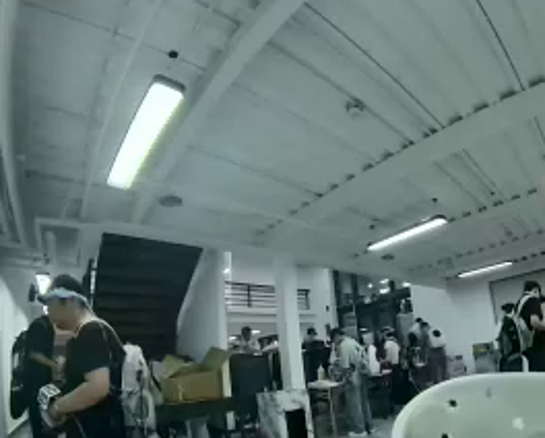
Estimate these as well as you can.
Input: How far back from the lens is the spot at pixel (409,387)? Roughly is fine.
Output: Looks like 4.02 m.
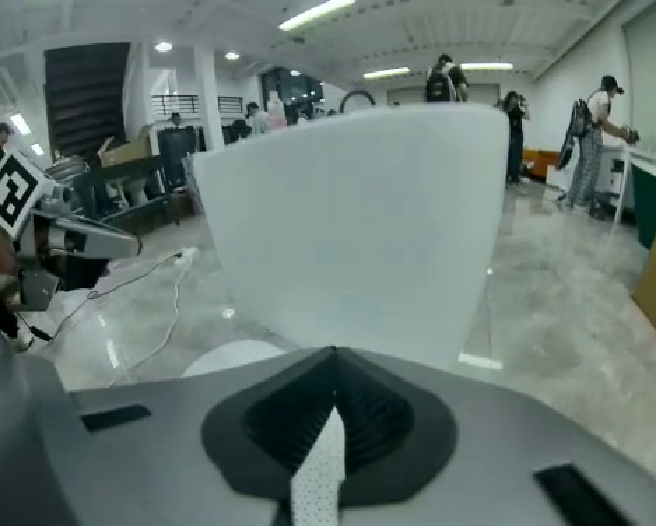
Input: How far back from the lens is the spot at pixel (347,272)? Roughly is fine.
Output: Looks like 0.39 m.
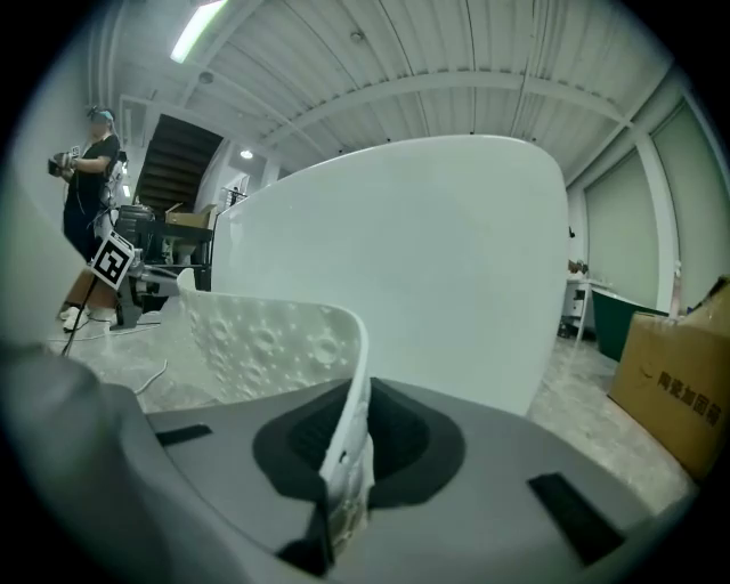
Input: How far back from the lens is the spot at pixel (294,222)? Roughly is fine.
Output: Looks like 0.24 m.
